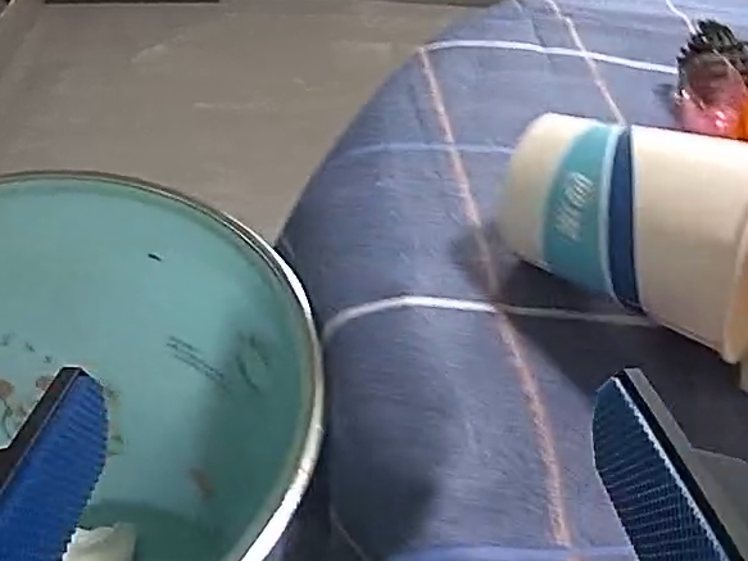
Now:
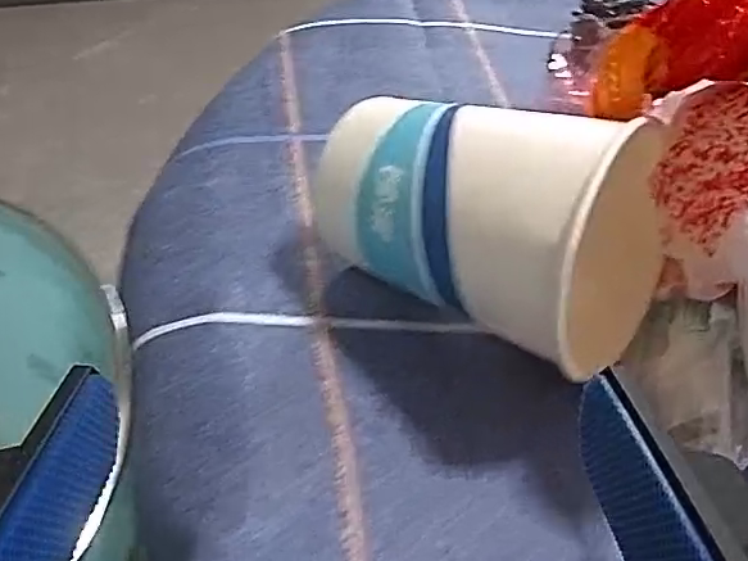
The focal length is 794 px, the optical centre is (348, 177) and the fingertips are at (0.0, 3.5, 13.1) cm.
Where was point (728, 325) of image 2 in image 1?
out of view
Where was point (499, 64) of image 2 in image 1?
[616, 92]
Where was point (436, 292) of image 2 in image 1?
[612, 284]
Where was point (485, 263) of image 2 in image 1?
[662, 261]
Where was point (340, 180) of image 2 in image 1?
[530, 185]
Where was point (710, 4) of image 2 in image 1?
out of view
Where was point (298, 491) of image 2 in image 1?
[506, 449]
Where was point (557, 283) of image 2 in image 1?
[729, 278]
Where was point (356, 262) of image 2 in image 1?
[531, 257]
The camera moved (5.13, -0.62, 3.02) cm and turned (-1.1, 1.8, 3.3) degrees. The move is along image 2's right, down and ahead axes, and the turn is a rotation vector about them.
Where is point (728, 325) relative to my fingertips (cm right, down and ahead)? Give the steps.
In image 1: out of view, so can't triangulate
Depth by eye ≈ 18.3 cm
Right of the camera ≈ 9.7 cm
Down from the camera ≈ 3.8 cm
From the fingertips = (right, down, depth) - fingertips = (9.7, 3.8, 18.3) - (0.0, 3.5, 13.1) = (9.7, 0.3, 5.2) cm
Between the fingers? no
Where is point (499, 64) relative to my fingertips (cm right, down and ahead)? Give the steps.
In image 1: (616, 92)
Lens distortion: too large to triangulate
Depth by eye ≈ 35.5 cm
Right of the camera ≈ 6.9 cm
Down from the camera ≈ -5.1 cm
From the fingertips = (right, down, depth) - fingertips = (6.9, -5.1, 35.5) - (0.0, 3.5, 13.1) = (6.9, -8.6, 22.4) cm
Between the fingers? no
